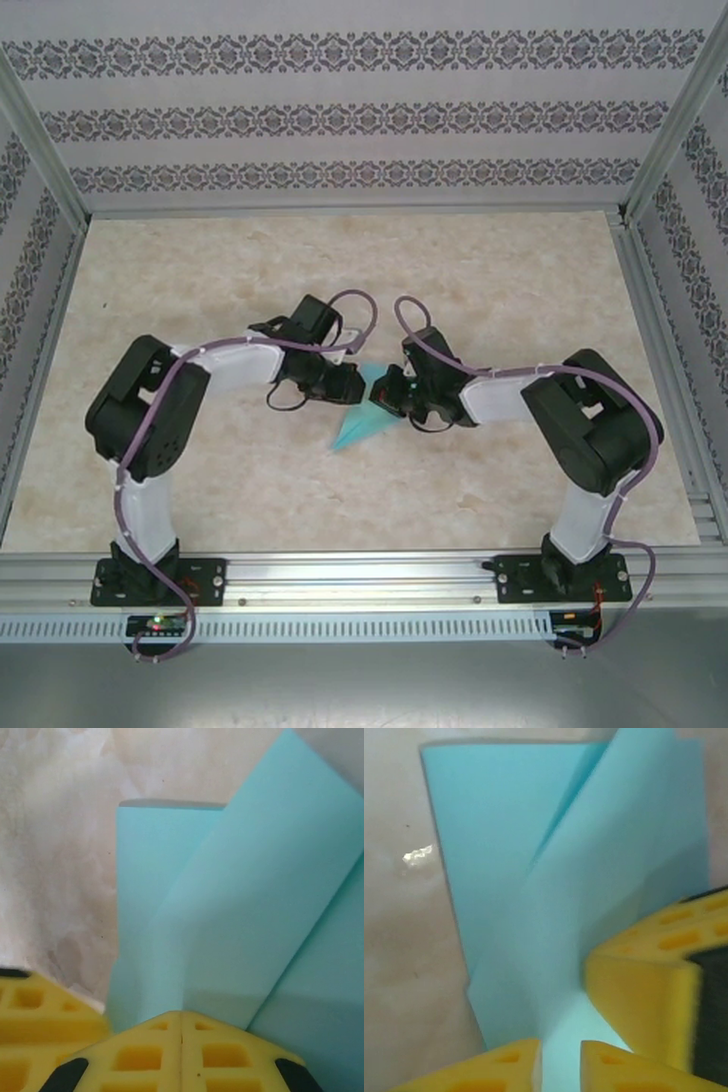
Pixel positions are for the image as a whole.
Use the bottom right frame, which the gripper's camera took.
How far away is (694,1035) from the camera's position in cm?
7.4

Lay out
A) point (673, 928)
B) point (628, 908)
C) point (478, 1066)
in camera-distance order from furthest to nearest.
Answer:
1. point (628, 908)
2. point (673, 928)
3. point (478, 1066)

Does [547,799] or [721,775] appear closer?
[547,799]

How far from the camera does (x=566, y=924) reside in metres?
0.108

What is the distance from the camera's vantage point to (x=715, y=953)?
7.2cm

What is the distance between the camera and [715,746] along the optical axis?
13.0 cm

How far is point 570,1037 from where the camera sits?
0.370ft

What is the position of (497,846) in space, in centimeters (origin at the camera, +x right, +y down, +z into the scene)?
(-1.2, -1.6, 9.5)

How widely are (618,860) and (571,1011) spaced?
4.8cm

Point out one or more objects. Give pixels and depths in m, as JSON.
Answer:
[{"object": "paper", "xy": [575, 880], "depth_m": 0.107}]

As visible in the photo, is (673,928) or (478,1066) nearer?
(478,1066)

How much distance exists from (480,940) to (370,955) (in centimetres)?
2.5

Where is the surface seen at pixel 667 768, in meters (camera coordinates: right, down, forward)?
(0.039, -0.045, 0.120)

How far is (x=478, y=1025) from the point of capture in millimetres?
98

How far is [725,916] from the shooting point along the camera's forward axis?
88mm

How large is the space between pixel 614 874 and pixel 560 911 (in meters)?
0.022

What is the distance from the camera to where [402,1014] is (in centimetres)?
8.9

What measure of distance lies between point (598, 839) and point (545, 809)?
19 mm
